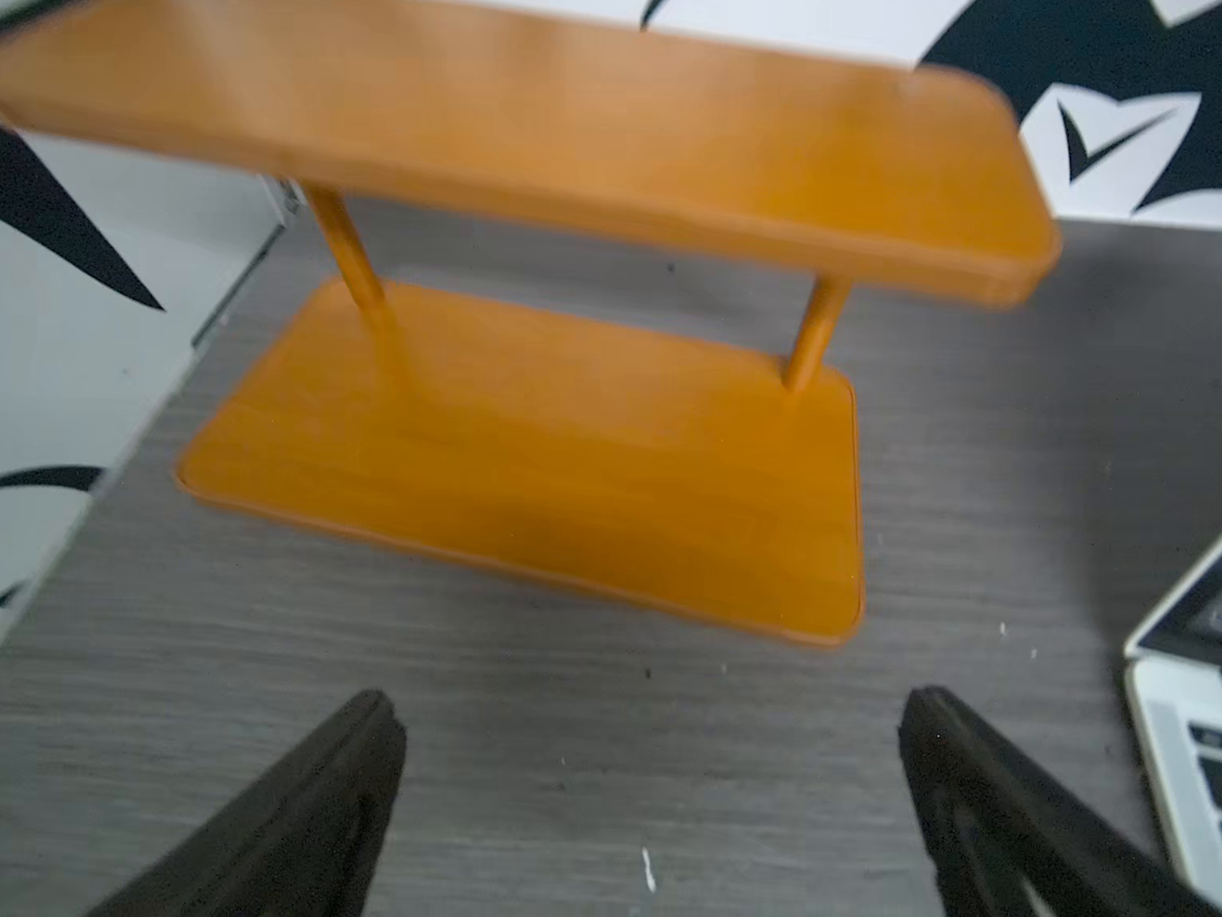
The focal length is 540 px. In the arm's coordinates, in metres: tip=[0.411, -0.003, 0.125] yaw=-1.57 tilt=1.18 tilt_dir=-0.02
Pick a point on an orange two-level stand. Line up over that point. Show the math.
Orange two-level stand: pixel (522, 471)
Where the gripper would land: (623, 806)
Error right in the picture ~ -0.046 m
Error up in the picture ~ 0.111 m
Picture right, in the arm's axes = (cos(yaw), sin(yaw)) = (cos(-1.57), sin(-1.57)) = (0.001, -1.000)
Picture up, in the arm's axes = (-sin(yaw), cos(yaw)) = (1.000, 0.001)
Move = error right * picture right + error up * picture up = -0.046 * (0.001, -1.000) + 0.111 * (1.000, 0.001) = (0.111, 0.046) m
Goal = tip + move = (0.411, -0.003) + (0.111, 0.046) = (0.522, 0.043) m
Length of the move = sqrt(0.111**2 + 0.046**2) = 0.120 m
Already lined up (within 0.02 m)? 0.120 >= 0.02, so no
